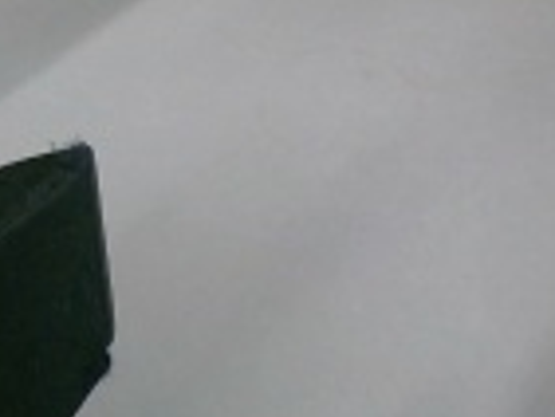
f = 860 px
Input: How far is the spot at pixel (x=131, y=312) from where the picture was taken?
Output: 17.3 centimetres.
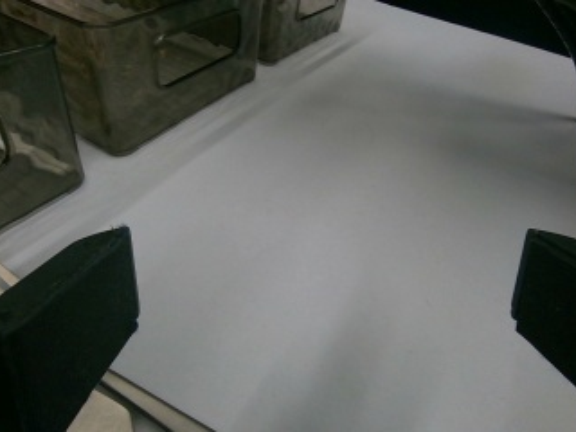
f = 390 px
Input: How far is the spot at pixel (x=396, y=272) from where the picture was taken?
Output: 20.2 centimetres.
